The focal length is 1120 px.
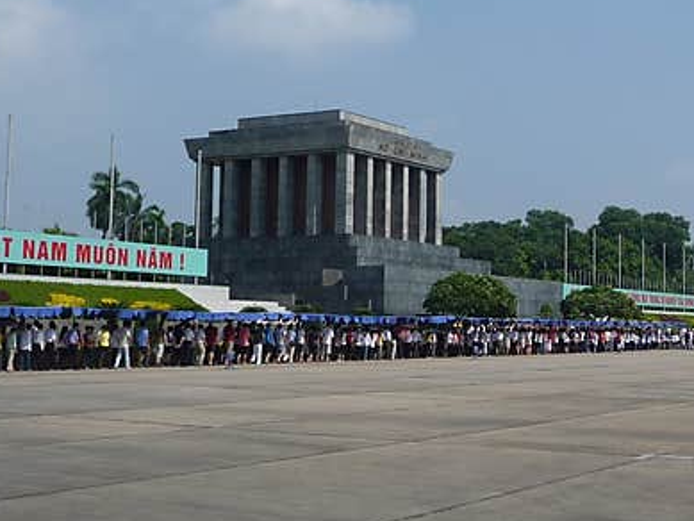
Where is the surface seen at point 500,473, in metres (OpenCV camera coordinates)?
(1.82, 2.53, 13.11)

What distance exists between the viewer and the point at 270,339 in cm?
4939

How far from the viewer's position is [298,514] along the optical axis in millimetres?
10326

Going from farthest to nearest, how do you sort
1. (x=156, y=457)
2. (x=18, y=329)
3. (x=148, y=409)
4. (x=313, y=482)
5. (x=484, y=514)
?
1. (x=18, y=329)
2. (x=148, y=409)
3. (x=156, y=457)
4. (x=313, y=482)
5. (x=484, y=514)

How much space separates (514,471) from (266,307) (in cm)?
6704

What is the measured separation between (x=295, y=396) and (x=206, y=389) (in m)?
3.42

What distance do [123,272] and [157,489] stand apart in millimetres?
69633

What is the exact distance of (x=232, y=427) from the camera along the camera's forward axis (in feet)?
61.5

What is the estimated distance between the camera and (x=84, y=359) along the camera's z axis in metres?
41.4

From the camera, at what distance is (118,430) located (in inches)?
710

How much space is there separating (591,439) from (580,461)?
2.70 m

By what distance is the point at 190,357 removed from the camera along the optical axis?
45.1 metres

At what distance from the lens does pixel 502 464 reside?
1393cm

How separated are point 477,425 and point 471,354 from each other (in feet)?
140

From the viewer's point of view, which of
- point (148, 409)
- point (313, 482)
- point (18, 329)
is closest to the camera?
point (313, 482)

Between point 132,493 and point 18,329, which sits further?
point 18,329

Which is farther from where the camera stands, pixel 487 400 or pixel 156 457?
pixel 487 400

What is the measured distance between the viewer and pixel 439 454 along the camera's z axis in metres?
15.0

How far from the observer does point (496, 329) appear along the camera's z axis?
6450 centimetres

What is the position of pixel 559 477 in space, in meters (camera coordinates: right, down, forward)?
(2.47, 2.53, 12.82)

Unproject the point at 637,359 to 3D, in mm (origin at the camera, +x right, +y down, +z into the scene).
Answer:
(15367, 5270, 57872)

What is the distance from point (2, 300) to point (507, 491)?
177 ft

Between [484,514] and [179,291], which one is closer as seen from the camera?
[484,514]
